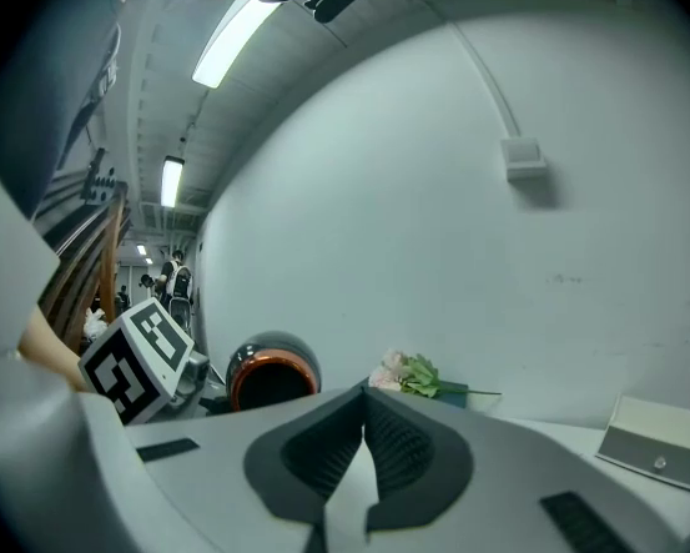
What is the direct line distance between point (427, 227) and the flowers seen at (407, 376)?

about 0.344 m

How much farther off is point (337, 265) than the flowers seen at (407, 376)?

about 0.288 m

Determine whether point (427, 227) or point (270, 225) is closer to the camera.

point (427, 227)

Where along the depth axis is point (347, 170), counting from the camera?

about 0.624 m

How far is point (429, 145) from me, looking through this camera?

about 0.433 m

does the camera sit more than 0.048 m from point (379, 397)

yes

